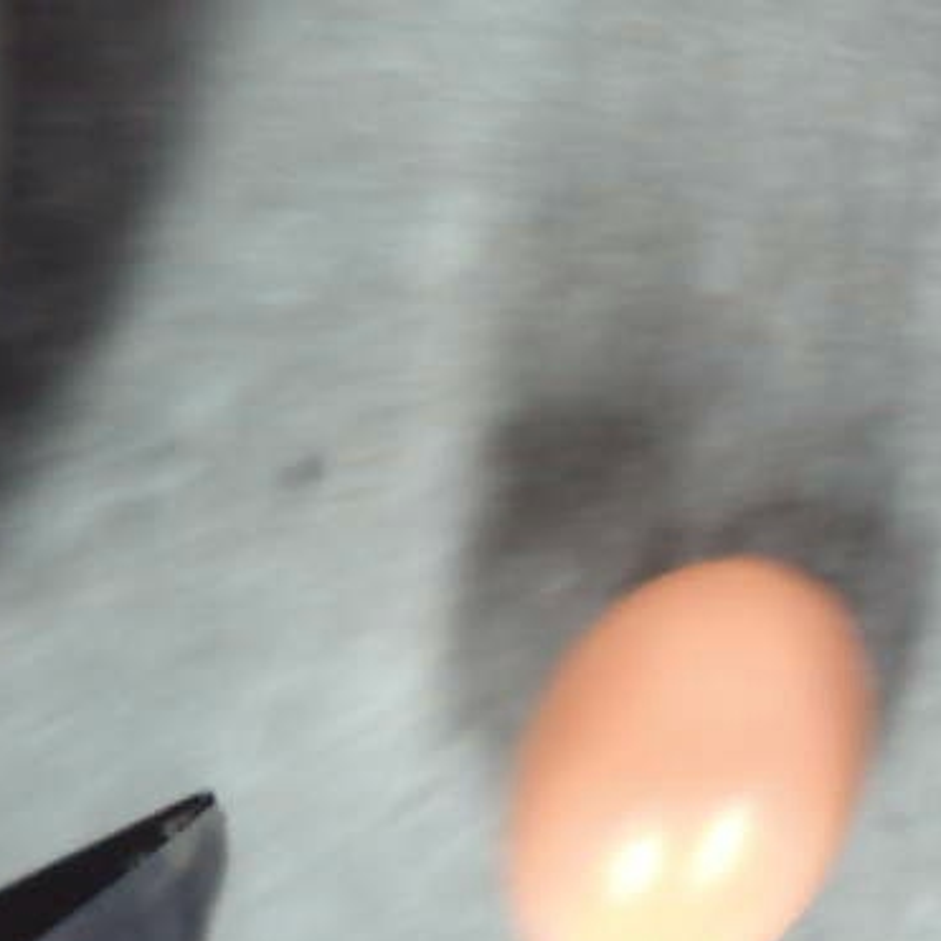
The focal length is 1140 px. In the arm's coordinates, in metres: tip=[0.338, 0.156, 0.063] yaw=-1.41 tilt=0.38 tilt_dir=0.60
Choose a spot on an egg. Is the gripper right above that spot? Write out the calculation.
Egg: at (688, 774)
Going straight down, the gripper lands at: (667, 850)
Error right in the image ~ 0.002 m
Error up in the image ~ 0.009 m
Image right, in the arm's axes = (cos(yaw), sin(yaw)) = (cos(-1.41), sin(-1.41)) = (0.160, -0.987)
Image up, in the arm's axes = (-sin(yaw), cos(yaw)) = (0.987, 0.160)
Move = error right * image right + error up * image up = 0.002 * (0.160, -0.987) + 0.009 * (0.987, 0.160) = (0.009, -0.001) m
New position = tip + move = (0.338, 0.156) + (0.009, -0.001) = (0.347, 0.155) m
Distance to move = sqrt(0.009**2 + (-0.001)**2) = 0.009 m
Lined up (within 0.02 m)? 0.009 < 0.02, so yes
